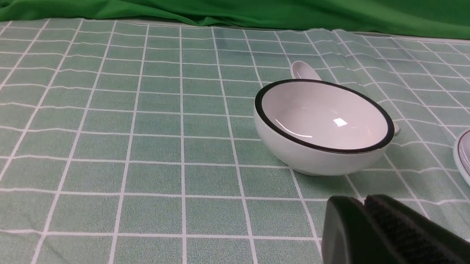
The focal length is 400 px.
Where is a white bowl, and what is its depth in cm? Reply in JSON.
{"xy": [324, 127], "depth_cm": 36.8}
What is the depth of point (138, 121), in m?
0.396
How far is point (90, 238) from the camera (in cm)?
27.6
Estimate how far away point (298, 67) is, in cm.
50.3
